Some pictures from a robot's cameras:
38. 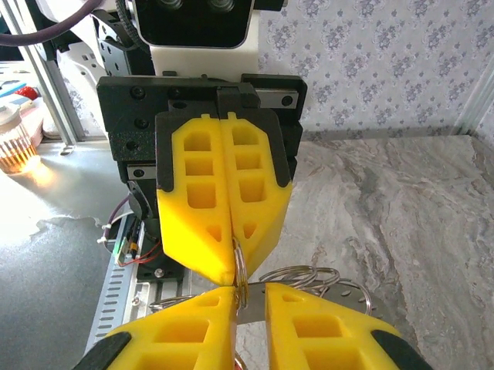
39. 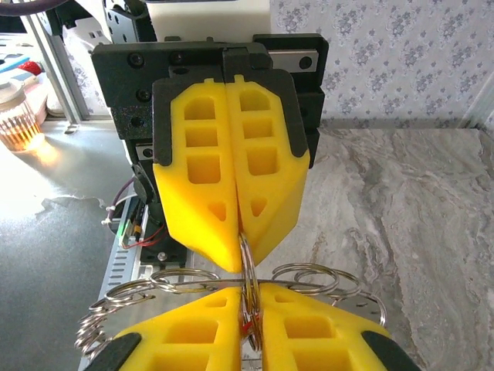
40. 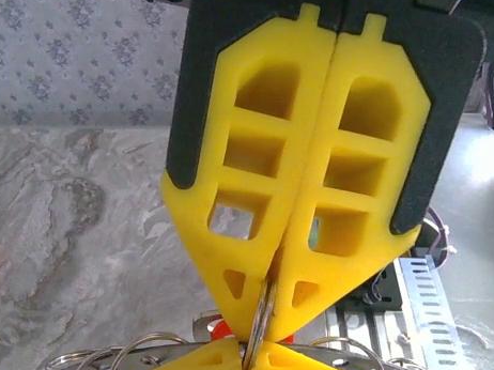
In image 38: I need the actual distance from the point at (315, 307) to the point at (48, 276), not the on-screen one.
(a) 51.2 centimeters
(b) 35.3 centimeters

a

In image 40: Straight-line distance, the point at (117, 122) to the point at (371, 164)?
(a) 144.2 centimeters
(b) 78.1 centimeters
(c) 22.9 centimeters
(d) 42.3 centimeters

b

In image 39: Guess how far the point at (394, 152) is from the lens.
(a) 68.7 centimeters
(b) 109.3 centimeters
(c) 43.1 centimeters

a

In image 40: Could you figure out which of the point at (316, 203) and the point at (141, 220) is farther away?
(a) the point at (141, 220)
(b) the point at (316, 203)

a

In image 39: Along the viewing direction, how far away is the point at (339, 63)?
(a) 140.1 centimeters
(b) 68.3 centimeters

b

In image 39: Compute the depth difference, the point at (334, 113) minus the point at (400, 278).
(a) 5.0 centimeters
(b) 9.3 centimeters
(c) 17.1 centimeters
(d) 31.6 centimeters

d

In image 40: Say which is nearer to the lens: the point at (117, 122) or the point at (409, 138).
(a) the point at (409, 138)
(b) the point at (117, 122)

a

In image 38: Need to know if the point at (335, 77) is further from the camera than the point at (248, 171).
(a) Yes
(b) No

a

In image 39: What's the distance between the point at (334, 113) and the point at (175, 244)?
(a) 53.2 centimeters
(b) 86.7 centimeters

a

